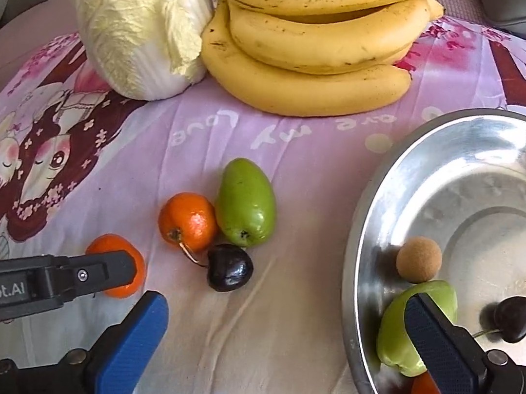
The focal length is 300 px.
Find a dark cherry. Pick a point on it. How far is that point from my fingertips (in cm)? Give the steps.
Where the fingertips would meet: pixel (286, 289), depth ≈ 12.9 cm
Dark cherry: pixel (230, 267), depth ≈ 16.4 cm
Ahead = object depth - fingertip depth = 16.4 - 12.9 = 3.5 cm
Right of the fingertips ≈ -3.1 cm
Down from the fingertips ≈ -0.3 cm
Distance = sqrt(ahead^2 + right^2 + down^2) = sqrt(3.5^2 + (-3.1)^2 + (-0.3)^2) = 4.7 cm
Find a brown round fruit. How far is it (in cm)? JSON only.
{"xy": [418, 260], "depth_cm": 14.8}
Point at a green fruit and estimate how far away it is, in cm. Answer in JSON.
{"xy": [245, 203], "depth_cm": 16.7}
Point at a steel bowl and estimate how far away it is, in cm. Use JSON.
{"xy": [498, 196], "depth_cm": 17.5}
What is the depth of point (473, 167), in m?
0.182
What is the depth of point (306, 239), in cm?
18.1
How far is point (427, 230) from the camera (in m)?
0.173
